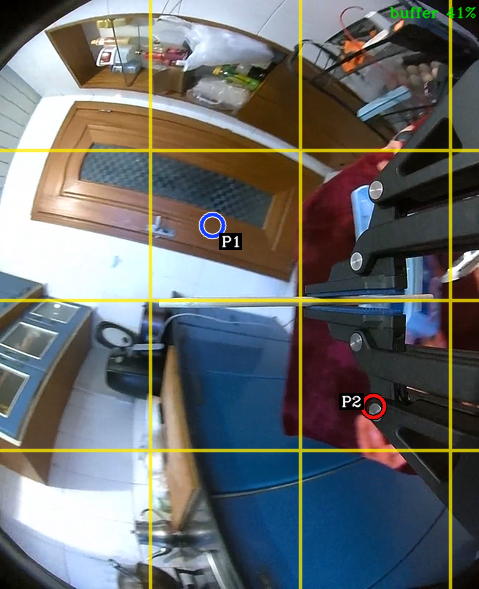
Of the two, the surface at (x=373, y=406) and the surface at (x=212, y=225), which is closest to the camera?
The surface at (x=373, y=406).

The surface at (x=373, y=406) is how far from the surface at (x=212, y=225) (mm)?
~1395 millimeters.

